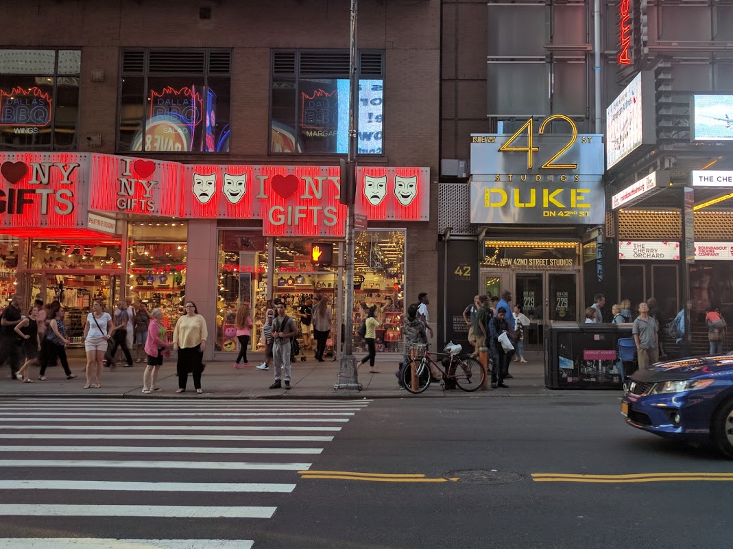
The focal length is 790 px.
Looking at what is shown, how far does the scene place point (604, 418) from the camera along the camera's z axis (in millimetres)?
11689

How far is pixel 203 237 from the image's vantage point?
22.5 metres

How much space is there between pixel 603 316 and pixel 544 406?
9466mm

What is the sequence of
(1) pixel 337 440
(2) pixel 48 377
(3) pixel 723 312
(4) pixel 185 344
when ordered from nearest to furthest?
(1) pixel 337 440 → (4) pixel 185 344 → (2) pixel 48 377 → (3) pixel 723 312

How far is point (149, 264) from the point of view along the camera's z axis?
901 inches

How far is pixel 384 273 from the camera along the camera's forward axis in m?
22.7

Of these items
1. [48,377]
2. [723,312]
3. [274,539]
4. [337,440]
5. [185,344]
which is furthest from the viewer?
[723,312]

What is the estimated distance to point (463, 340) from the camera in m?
22.5

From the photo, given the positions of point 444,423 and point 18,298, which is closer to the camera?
point 444,423

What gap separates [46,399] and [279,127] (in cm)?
1037

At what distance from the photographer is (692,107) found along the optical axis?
15919 millimetres

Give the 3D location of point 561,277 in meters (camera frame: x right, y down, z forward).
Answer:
(5.80, 0.09, 23.12)

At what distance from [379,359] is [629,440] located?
493 inches

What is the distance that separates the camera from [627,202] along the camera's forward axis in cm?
1852

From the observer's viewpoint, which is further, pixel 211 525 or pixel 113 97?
pixel 113 97

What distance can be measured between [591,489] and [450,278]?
615 inches

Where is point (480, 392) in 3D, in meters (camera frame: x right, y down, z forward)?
(2.28, 2.36, 15.79)

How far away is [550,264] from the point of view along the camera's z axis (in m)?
23.1

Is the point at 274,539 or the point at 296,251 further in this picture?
the point at 296,251

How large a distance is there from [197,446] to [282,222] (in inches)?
516

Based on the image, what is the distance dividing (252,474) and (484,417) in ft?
16.0

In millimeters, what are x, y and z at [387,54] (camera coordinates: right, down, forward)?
(621, -6391, 22651)

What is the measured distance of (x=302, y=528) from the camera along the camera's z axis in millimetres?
6230
